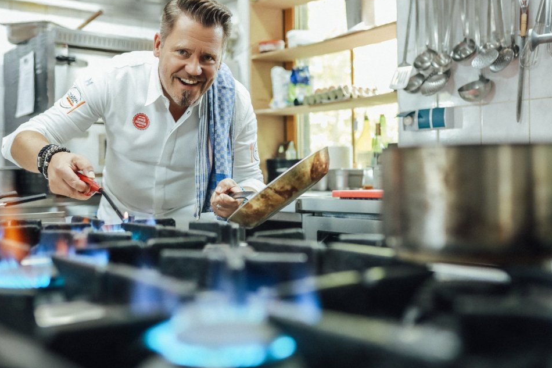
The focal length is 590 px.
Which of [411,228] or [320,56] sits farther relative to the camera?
[320,56]

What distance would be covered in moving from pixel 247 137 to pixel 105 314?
175cm

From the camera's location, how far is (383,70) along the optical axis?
125 inches

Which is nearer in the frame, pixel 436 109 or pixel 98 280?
pixel 98 280

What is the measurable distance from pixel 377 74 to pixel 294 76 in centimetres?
47

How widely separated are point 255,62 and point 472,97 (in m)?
1.52

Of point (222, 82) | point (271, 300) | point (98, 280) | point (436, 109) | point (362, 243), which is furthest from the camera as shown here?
point (436, 109)

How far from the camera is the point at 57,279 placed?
533mm

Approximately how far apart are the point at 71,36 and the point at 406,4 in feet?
5.51

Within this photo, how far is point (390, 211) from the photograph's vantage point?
0.50 metres

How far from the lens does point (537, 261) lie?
465mm

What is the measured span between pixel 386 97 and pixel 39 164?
1.84m

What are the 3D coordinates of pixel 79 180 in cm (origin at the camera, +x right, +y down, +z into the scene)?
(-45, -1, 137)

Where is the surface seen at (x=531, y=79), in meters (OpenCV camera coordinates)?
(0.99, -0.41, 2.28)

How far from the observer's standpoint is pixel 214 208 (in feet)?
4.64

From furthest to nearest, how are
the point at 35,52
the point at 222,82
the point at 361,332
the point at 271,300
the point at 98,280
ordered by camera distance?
the point at 35,52 → the point at 222,82 → the point at 98,280 → the point at 271,300 → the point at 361,332

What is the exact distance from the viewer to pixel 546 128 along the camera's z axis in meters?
2.24

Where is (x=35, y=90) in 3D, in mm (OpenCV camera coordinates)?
(-1218, -474, 3013)

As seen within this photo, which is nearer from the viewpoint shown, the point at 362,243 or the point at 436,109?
the point at 362,243

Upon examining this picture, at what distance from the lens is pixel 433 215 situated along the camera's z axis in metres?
0.46

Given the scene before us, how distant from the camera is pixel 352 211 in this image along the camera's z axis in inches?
86.1

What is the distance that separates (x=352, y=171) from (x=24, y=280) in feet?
8.12

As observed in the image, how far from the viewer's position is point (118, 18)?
374 cm
